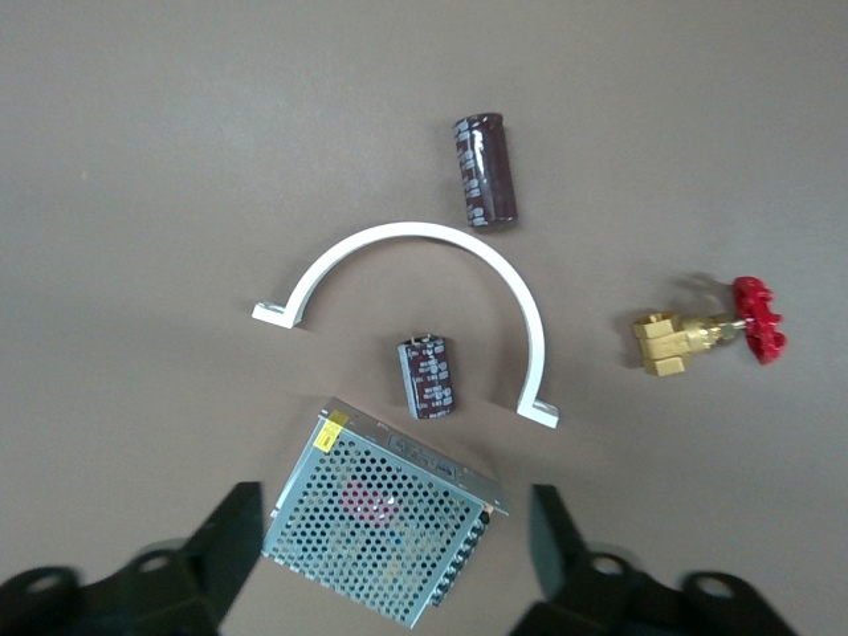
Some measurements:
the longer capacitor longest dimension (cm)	6.4
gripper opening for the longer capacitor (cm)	2.8
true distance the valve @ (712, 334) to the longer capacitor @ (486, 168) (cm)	16.4
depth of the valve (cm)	30.0
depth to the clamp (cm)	30.4
